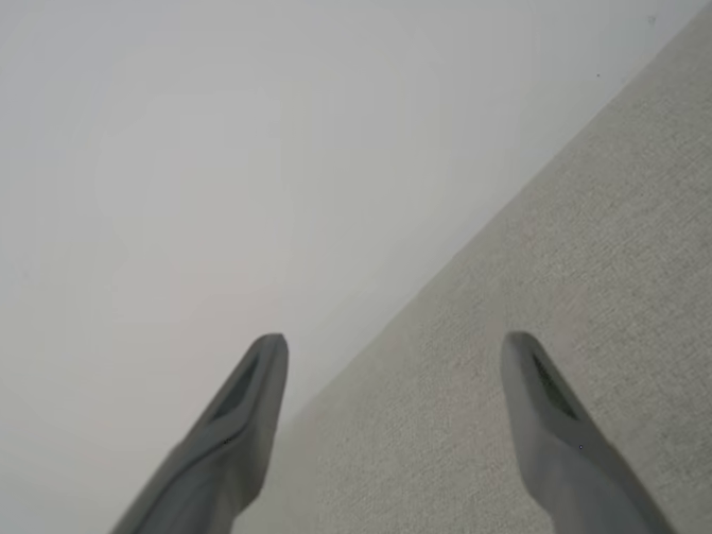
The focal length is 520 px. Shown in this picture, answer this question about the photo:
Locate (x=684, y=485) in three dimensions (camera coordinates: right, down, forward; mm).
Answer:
(111, 74, 171)

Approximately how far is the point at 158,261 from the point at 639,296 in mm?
518

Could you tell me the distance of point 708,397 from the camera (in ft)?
0.580

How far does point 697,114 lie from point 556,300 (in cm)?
11.6

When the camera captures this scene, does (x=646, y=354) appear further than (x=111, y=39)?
No

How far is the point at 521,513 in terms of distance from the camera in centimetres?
22.2

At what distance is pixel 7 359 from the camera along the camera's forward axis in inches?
26.72

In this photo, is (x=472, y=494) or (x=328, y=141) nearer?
(x=472, y=494)

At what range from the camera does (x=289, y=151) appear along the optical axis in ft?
1.731

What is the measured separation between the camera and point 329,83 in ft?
1.605

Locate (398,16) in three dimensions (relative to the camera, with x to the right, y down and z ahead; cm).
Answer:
(3.7, -22.0, 45.3)

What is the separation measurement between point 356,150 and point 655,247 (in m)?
0.339

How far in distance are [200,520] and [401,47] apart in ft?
1.524

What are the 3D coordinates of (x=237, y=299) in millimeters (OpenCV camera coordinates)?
(-140, 39, 624)

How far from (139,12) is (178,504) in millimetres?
515

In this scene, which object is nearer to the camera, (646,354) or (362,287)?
(646,354)

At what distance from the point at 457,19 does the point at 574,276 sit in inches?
11.39

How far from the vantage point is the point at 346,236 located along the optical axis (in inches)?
22.51

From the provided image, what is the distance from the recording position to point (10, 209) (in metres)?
0.582

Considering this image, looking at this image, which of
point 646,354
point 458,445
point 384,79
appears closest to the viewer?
point 646,354

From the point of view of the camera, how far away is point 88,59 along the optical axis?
1.642 feet

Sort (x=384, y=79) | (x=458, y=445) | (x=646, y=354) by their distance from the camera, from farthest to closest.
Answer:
1. (x=384, y=79)
2. (x=458, y=445)
3. (x=646, y=354)

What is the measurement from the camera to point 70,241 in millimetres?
598
